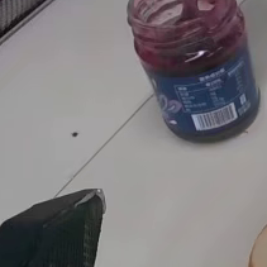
> camera distance: the spot at x=162, y=108 less than the spot at x=1, y=43? Answer yes or no.
Yes.
> What is the distance between the camera and the spot at x=76, y=187?
28.7 cm.
> Which object lies further away from the lens, the spot at x=9, y=66 or the spot at x=151, y=195?
The spot at x=9, y=66.
> Next, the distance between the spot at x=238, y=167 and the spot at x=1, y=43.
24.1 cm.
> what is distance of the spot at x=238, y=167 to the camera
25.8 cm.
